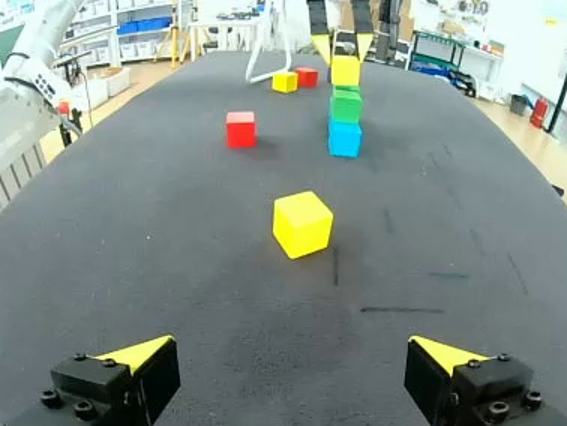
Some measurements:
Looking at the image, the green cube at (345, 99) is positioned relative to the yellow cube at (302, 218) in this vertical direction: up.
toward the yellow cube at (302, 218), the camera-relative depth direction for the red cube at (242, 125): closer
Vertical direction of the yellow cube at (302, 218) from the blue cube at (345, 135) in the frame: down
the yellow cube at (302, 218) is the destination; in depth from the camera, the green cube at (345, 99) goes closer
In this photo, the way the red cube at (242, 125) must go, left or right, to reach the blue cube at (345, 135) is right.
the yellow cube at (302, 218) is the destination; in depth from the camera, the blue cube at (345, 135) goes closer
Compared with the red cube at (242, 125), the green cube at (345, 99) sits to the right in the photo.
